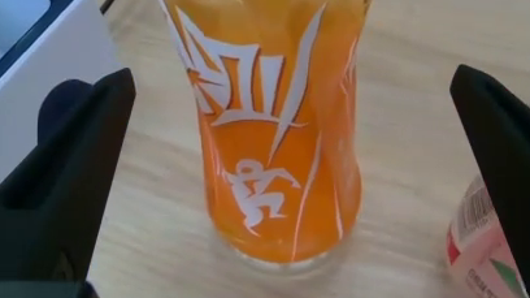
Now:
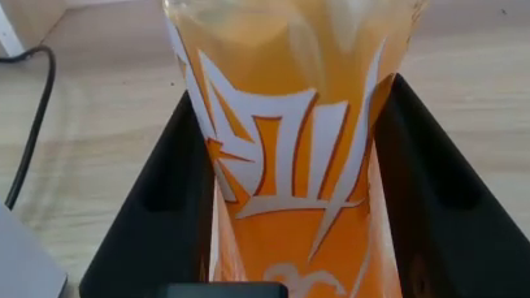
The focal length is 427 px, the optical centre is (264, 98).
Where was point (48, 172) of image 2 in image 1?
[134, 3]
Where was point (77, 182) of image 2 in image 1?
[152, 15]
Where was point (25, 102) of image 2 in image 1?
out of view
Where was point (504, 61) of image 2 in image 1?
out of view
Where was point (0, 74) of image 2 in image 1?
out of view
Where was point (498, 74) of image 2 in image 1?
out of view
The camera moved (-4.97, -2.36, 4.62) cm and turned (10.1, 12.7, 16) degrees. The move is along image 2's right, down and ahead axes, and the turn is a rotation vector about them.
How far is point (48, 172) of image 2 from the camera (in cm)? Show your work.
Same point in image 1: (134, 3)
Lens distortion: small
With the camera's turn undone = (134, 3) rotated by (-10.1, -12.7, -16) degrees = (12, 130)
Parallax in y = 130 - 172 = -42 px
Pixels from centre = 130 - 98 = 32 px
Depth = (focal length · move down - pixels from centre · move ahead) / parallax = (427 · (-2.36) - 32 · 4.62) / (-42) = (-1007.72 - 147.84) / (-42) = -1155.56 / (-42) = 27.5 cm
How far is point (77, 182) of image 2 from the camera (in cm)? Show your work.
Same point in image 1: (152, 15)
Lens distortion: small
With the camera's turn undone = (152, 15) rotated by (-10.1, -12.7, -16) degrees = (36, 137)
Parallax in y = 137 - 182 = -45 px
Pixels from centre = 137 - 98 = 39 px
Depth = (focal length · move down - pixels from centre · move ahead) / parallax = (427 · (-2.36) - 39 · 4.62) / (-45) = (-1007.72 - 180.18) / (-45) = -1187.9 / (-45) = 26.4 cm
